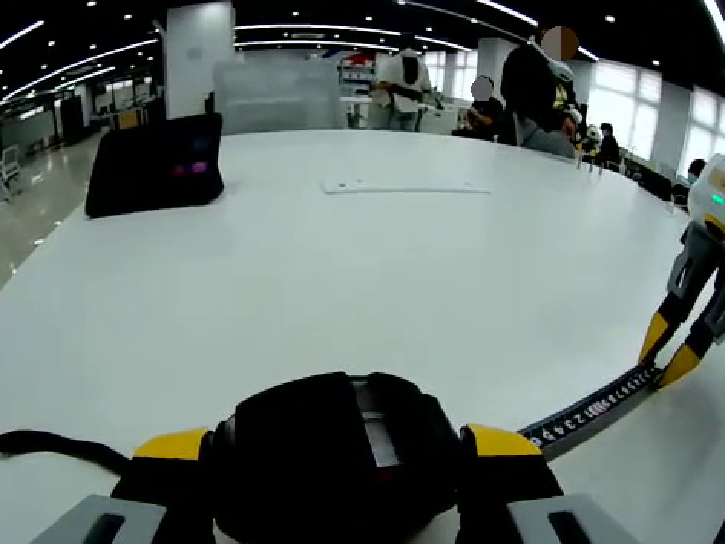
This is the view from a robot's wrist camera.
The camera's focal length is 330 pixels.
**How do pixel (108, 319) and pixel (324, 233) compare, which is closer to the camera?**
Pixel (108, 319).

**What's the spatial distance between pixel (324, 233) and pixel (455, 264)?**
Roughly 14.2 cm.

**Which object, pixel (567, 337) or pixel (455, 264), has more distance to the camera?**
Pixel (455, 264).

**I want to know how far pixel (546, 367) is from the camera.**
Roughly 20.3 cm.

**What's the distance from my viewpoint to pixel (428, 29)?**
Roughly 520.9 cm.

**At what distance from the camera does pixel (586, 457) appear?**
Roughly 13.8 cm.

